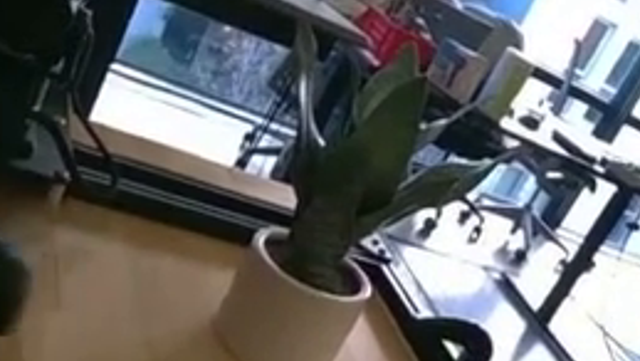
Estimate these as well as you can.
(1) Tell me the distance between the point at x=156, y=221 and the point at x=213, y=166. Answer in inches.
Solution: about 6.0 inches
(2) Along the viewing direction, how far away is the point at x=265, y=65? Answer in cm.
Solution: about 364.9 centimeters
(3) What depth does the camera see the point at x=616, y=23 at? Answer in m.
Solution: about 4.208 meters
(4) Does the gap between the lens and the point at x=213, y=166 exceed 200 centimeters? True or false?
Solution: false
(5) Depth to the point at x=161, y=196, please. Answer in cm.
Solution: about 72.8 centimeters
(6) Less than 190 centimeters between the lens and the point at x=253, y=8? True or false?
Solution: true
